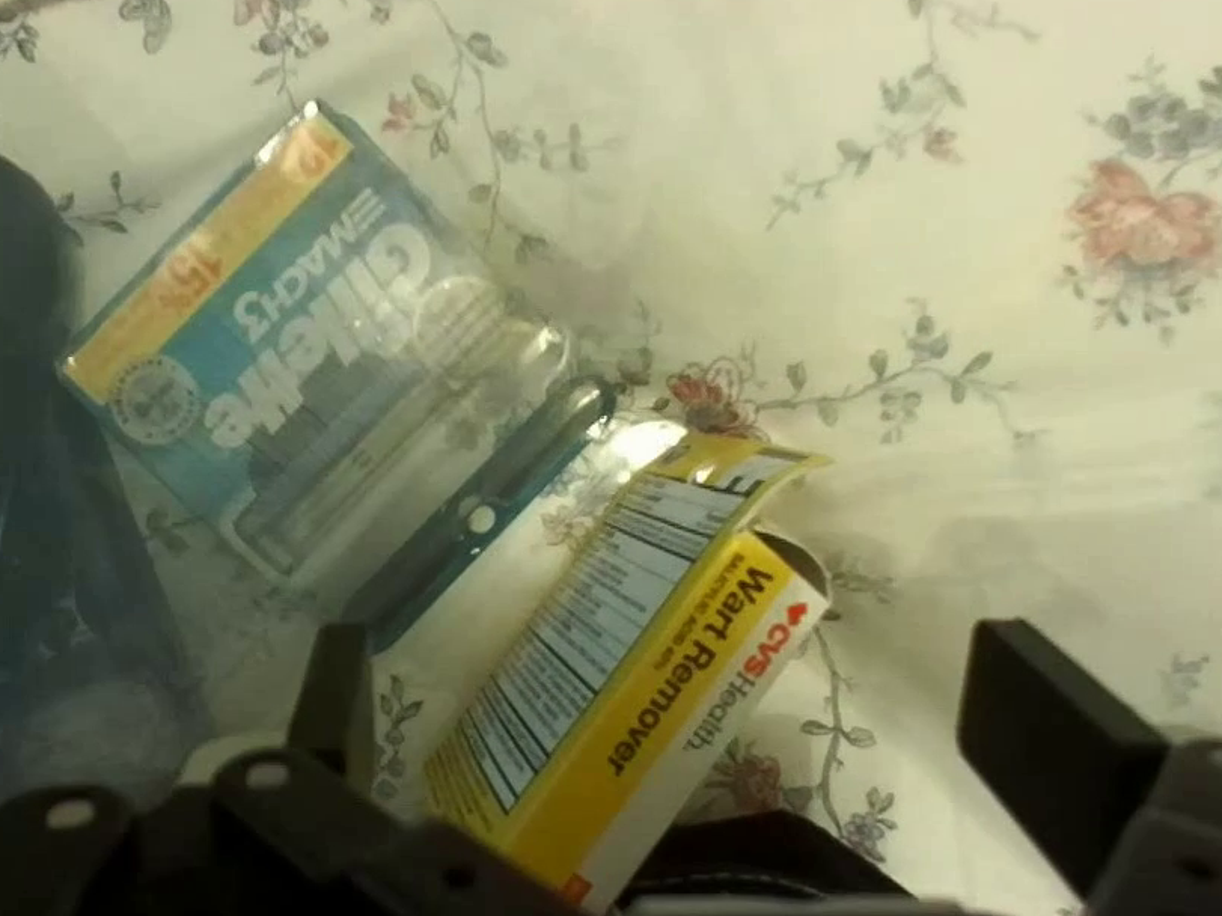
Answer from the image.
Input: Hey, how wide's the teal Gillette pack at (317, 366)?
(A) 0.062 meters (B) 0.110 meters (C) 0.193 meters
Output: B
